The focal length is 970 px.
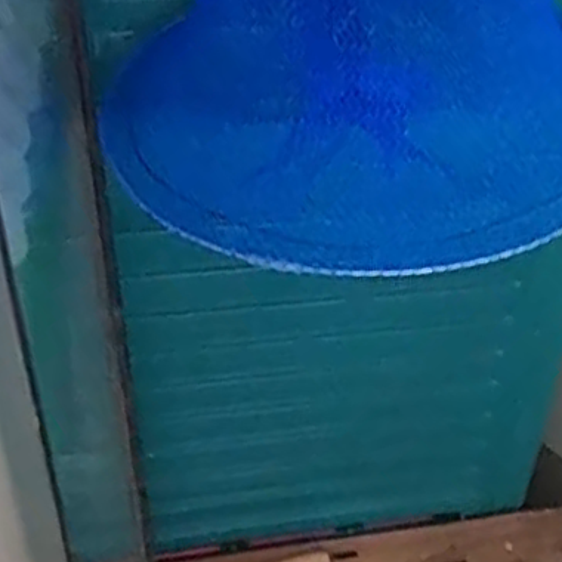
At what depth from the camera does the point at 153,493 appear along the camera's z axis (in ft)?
2.309

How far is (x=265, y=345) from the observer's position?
61.7 cm

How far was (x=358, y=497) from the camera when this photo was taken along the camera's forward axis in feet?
2.454

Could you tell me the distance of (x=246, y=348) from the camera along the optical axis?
61.5cm

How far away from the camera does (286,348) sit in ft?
2.051

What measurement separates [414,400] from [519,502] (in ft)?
0.514

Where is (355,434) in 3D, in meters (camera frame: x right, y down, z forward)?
(0.054, 0.110, 0.704)

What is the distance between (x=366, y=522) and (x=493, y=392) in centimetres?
15.3

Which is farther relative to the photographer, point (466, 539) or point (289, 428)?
point (466, 539)

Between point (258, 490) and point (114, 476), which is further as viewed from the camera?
point (258, 490)

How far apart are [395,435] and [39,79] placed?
19.22 inches

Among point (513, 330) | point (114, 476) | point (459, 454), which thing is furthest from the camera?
point (459, 454)

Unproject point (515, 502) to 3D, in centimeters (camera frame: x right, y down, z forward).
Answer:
(18.8, 17.7, 77.4)

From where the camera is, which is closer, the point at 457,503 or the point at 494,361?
the point at 494,361

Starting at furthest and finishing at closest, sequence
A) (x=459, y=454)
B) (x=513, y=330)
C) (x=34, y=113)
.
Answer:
1. (x=459, y=454)
2. (x=513, y=330)
3. (x=34, y=113)

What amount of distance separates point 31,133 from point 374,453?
0.505 meters

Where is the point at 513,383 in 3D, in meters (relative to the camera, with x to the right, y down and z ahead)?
(0.169, 0.075, 0.698)

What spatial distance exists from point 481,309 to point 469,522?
214 mm

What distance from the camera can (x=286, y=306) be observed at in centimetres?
59.4

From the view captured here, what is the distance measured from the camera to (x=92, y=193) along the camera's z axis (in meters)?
0.422

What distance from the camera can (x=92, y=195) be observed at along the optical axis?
1.391 feet

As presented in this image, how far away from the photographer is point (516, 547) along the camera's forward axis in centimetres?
75.5

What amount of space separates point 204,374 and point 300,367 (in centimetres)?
6.5
